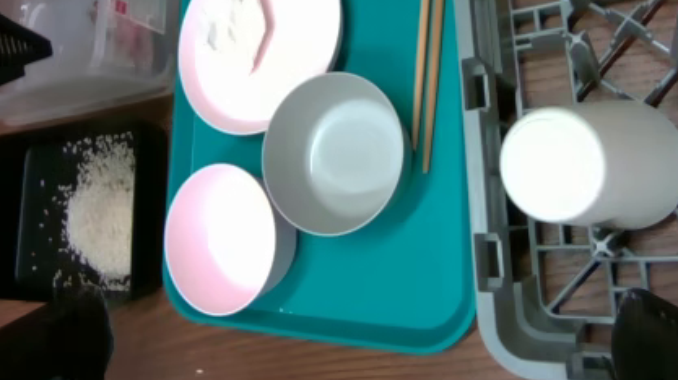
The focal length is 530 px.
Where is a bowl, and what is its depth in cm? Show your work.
Location: (337, 156)
Endpoints: (282, 103), (384, 205)
Apparent size = √((384 − 282)² + (205 − 103)²) = 144 px
Real size ≈ 11.4 cm
Distance from the camera = focal length × real size ÷ apparent size = 530 × 11.4 ÷ 144 = 42.0 cm
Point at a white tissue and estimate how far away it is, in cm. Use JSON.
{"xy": [236, 20], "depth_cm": 49.7}
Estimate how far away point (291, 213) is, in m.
0.403
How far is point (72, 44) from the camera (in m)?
0.637
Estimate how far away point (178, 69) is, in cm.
53.2
